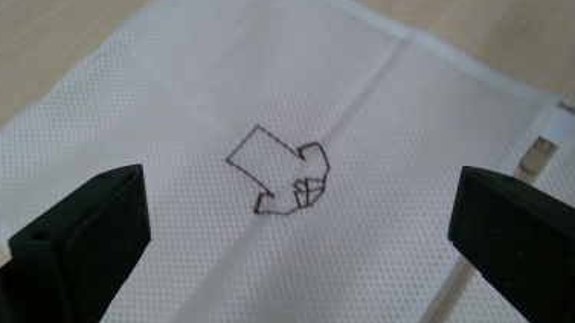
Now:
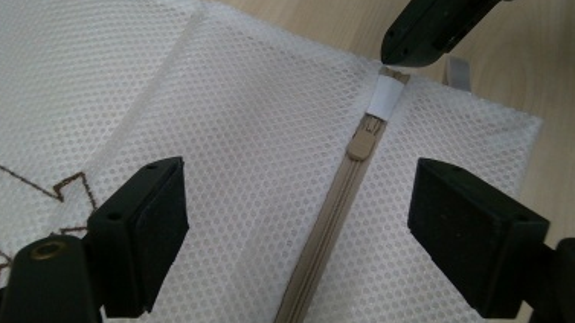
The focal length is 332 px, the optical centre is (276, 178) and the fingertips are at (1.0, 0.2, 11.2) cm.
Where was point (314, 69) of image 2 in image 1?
[498, 95]
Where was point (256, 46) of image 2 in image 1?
[452, 70]
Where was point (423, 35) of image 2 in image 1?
out of view
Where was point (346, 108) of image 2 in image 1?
[523, 130]
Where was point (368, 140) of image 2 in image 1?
[540, 158]
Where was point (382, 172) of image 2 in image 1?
[548, 185]
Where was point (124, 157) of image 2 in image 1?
[345, 137]
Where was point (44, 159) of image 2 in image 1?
[292, 128]
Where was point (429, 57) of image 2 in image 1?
out of view
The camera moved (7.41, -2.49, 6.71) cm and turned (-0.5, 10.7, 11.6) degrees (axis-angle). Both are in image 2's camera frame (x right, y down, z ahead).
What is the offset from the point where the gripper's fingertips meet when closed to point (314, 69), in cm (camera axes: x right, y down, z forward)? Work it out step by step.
In image 1: (498, 95)
Lens distortion: small
With the camera's turn undone = (498, 95) rotated by (0.5, -10.7, -11.6) degrees = (399, 66)
Disparity in x = 399 - 314 = 85 px
Pixels from centre = 399 - 276 = 123 px
Depth = (focal length * move right - pixels from centre * move ahead) / disparity = (332 * 7.41 - 123 * 6.71) / 85 = (2460.12 - 825.33) / 85 = 1634.79 / 85 = 19.2 cm
Right of the camera = (x - centre x) * depth / focal length = (314 - 276) * 19.2 / 332 = 2.2 cm
Down from the camera = (y - centre y) * depth / focal length = (69 - 178) * 19.2 / 332 = -6.3 cm
From the fingertips = (right, down, depth) - fingertips = (2.2, -6.3, 19.2) - (1.0, 0.2, 11.2) = (1.2, -6.5, 8.0) cm
Would the fingertips close on that exact spot? no
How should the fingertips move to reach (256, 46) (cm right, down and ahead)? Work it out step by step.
In image 1: (452, 70)
Lens distortion: small
With the camera's turn undone = (452, 70) rotated by (0.5, -10.7, -11.6) degrees = (357, 49)
Disparity in x = 357 - 256 = 101 px
Pixels from centre = 357 - 276 = 81 px
Depth = (focal length * move right - pixels from centre * move ahead) / disparity = (332 * 7.41 - 81 * 6.71) / 101 = (2460.12 - 543.51) / 101 = 1916.61 / 101 = 19.0 cm
Right of the camera = (x - centre x) * depth / focal length = (256 - 276) * 19.0 / 332 = -1.1 cm
Down from the camera = (y - centre y) * depth / focal length = (46 - 178) * 19.0 / 332 = -7.6 cm
From the fingertips = (right, down, depth) - fingertips = (-1.1, -7.6, 19.0) - (1.0, 0.2, 11.2) = (-2.1, -7.8, 7.8) cm
Would the fingertips close on that exact spot? no
